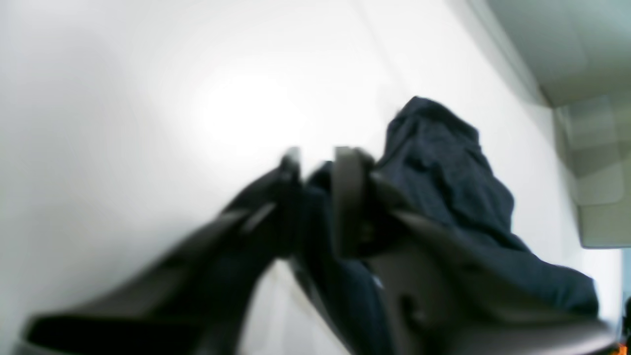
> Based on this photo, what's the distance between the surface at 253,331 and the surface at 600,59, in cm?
roughly 78.0 cm
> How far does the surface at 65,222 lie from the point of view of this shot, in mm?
roughly 126 mm
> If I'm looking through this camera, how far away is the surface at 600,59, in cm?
roughly 52.5 cm
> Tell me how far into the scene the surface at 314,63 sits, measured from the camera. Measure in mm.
roughly 230 mm
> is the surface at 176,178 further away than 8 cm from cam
yes
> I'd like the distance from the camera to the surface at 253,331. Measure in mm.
roughly 164 mm
